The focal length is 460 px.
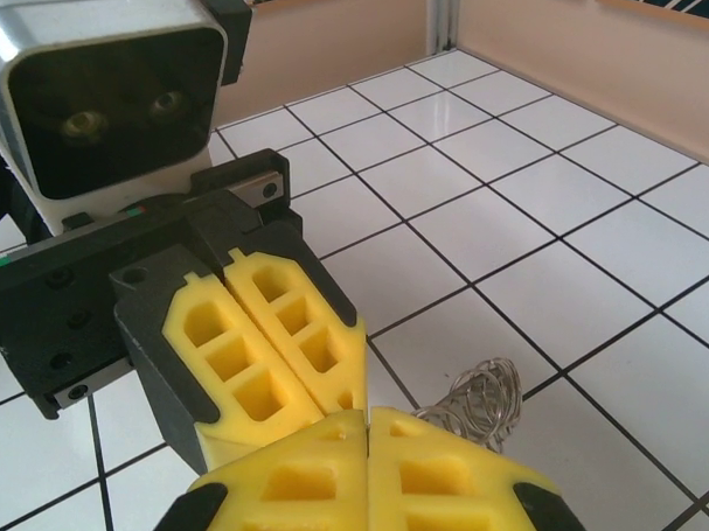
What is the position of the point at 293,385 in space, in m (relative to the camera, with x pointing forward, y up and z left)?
(0.112, -0.029, 0.015)

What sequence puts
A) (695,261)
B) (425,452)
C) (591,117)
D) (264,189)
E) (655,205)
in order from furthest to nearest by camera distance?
1. (591,117)
2. (655,205)
3. (695,261)
4. (264,189)
5. (425,452)

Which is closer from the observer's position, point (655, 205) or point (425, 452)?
point (425, 452)

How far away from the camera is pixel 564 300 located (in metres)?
0.36

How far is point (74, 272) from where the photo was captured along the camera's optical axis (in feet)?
0.39

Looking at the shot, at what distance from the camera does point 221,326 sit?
12.2cm

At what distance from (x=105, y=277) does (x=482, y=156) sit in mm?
458

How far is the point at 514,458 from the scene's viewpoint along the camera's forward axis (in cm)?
28.3

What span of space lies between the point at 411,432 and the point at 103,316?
99 mm

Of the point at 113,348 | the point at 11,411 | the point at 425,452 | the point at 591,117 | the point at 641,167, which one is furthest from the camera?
the point at 591,117

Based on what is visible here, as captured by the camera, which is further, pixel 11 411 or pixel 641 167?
pixel 641 167

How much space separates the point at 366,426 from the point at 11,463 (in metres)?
0.34

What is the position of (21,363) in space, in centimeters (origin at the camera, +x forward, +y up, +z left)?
(12.3, -2.6, 8.9)

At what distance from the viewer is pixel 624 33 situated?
0.52 meters

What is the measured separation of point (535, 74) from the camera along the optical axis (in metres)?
0.66

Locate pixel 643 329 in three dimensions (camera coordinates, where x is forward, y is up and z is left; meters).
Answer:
(0.337, -0.048, -0.214)

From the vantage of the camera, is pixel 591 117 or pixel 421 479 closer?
pixel 421 479

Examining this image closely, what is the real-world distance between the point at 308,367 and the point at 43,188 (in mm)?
79

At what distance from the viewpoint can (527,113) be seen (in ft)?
1.86

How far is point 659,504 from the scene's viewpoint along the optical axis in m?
0.26

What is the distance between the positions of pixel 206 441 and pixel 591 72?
64.9 cm

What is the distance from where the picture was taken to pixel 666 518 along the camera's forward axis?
252 mm

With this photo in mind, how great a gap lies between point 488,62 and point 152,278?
69.9cm
